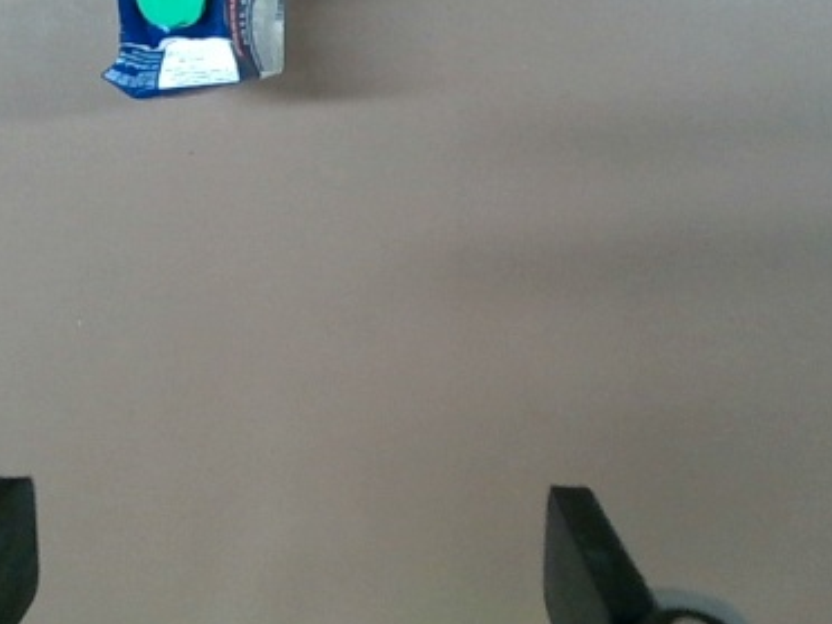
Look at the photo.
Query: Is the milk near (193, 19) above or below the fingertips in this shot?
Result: Above.
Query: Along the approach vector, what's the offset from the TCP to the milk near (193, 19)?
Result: 25.3 centimetres.
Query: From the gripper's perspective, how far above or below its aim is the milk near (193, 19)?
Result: 12.8 centimetres up.
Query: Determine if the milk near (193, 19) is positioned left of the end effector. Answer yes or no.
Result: Yes.
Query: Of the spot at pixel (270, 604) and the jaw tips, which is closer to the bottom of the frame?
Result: The spot at pixel (270, 604).
